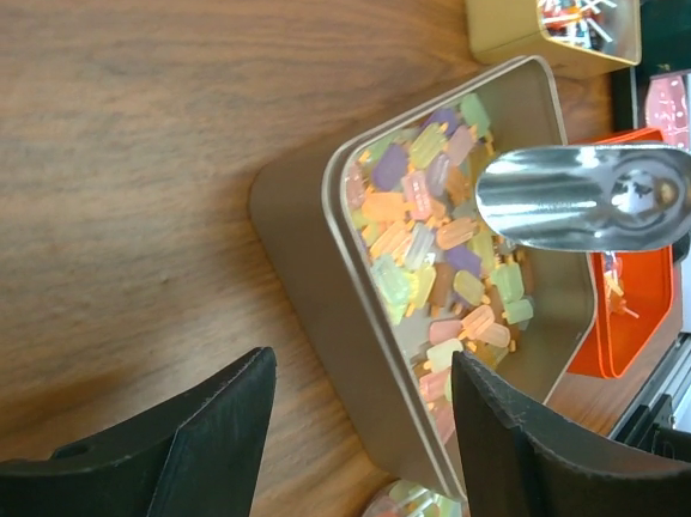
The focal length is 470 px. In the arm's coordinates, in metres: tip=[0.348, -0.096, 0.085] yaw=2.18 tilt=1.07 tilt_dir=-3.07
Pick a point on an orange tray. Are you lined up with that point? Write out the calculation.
Orange tray: pixel (656, 279)
Spot straight below the gripper: (248, 338)
Error right in the image ~ 0.439 m
Error up in the image ~ 0.031 m
Image right, in the arm's axes = (cos(yaw), sin(yaw)) = (cos(2.18), sin(2.18)) = (-0.572, 0.820)
Image up, in the arm's axes = (-sin(yaw), cos(yaw)) = (-0.820, -0.572)
Move = error right * image right + error up * image up = 0.439 * (-0.572, 0.820) + 0.031 * (-0.820, -0.572) = (-0.277, 0.342) m
New position = tip + move = (0.348, -0.096) + (-0.277, 0.342) = (0.071, 0.246) m
Distance to move = sqrt((-0.277)**2 + 0.342**2) = 0.440 m
Lined up (within 0.02 m)? 0.440 >= 0.02, so no
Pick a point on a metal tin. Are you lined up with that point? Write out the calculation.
Metal tin: pixel (299, 212)
Spot straight below the gripper: (248, 338)
Error right in the image ~ 0.000 m
Error up in the image ~ 0.050 m
Image right, in the arm's axes = (cos(yaw), sin(yaw)) = (cos(2.18), sin(2.18)) = (-0.572, 0.820)
Image up, in the arm's axes = (-sin(yaw), cos(yaw)) = (-0.820, -0.572)
Move = error right * image right + error up * image up = 0.000 * (-0.572, 0.820) + 0.050 * (-0.820, -0.572) = (-0.041, -0.029) m
New position = tip + move = (0.348, -0.096) + (-0.041, -0.029) = (0.307, -0.125) m
Distance to move = sqrt((-0.041)**2 + (-0.029)**2) = 0.050 m
Lined up (within 0.02 m)? 0.050 >= 0.02, so no
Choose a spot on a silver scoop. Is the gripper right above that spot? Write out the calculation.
Silver scoop: pixel (565, 198)
Spot straight below the gripper: (248, 338)
Error right in the image ~ 0.142 m
Error up in the image ~ 0.071 m
Image right, in the arm's axes = (cos(yaw), sin(yaw)) = (cos(2.18), sin(2.18)) = (-0.572, 0.820)
Image up, in the arm's axes = (-sin(yaw), cos(yaw)) = (-0.820, -0.572)
Move = error right * image right + error up * image up = 0.142 * (-0.572, 0.820) + 0.071 * (-0.820, -0.572) = (-0.139, 0.076) m
New position = tip + move = (0.348, -0.096) + (-0.139, 0.076) = (0.209, -0.020) m
Distance to move = sqrt((-0.139)**2 + 0.076**2) = 0.158 m
Lined up (within 0.02 m)? 0.158 >= 0.02, so no
